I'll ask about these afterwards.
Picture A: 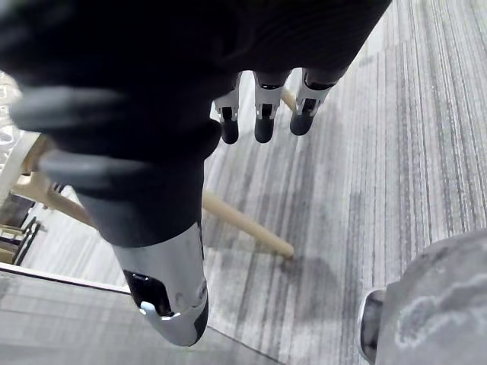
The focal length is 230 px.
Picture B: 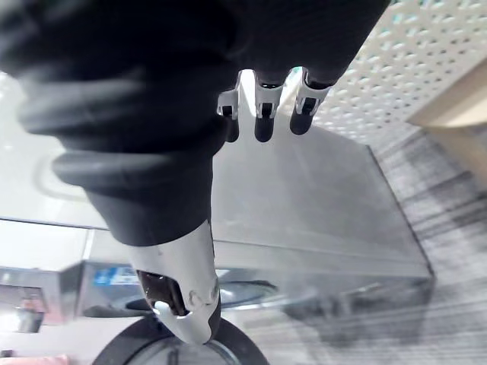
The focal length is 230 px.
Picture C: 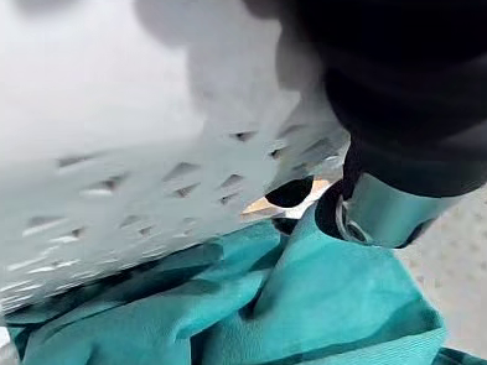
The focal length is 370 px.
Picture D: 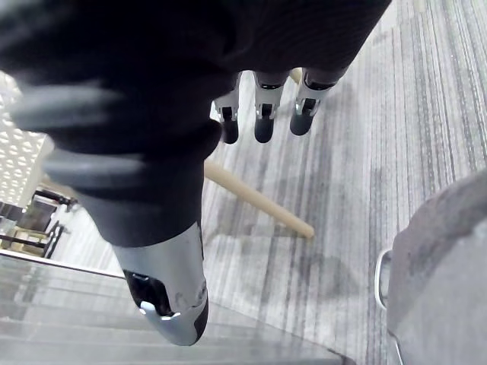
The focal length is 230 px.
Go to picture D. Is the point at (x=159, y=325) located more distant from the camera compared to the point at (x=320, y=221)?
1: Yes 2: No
2
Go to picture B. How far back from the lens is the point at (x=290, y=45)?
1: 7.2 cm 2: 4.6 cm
1
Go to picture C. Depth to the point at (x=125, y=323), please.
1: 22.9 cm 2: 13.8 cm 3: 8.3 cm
2
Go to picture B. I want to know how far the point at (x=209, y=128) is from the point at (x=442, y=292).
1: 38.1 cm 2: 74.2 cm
2
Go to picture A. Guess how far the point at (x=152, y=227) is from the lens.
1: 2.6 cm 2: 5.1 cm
2
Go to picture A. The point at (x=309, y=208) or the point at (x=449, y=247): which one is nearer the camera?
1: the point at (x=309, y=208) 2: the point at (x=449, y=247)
2
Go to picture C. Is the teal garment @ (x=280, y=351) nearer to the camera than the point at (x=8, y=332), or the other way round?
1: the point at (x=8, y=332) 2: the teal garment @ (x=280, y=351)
2
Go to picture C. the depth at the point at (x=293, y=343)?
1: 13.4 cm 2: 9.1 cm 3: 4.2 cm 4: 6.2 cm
1
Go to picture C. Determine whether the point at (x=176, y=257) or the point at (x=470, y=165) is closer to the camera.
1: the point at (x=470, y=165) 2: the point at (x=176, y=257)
1
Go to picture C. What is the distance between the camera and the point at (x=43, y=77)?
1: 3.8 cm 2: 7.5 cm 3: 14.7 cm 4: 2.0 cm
1
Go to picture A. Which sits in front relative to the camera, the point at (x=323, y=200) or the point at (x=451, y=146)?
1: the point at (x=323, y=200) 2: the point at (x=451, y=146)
2
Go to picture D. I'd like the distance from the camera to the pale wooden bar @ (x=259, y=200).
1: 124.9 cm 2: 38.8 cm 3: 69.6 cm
2
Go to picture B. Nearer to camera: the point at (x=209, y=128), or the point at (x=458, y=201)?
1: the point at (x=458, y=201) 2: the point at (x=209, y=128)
2
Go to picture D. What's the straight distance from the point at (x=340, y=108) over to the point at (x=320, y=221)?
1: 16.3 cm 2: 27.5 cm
2
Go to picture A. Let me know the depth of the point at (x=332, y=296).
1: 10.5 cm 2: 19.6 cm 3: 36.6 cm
3
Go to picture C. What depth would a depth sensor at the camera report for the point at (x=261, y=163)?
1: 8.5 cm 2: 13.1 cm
1
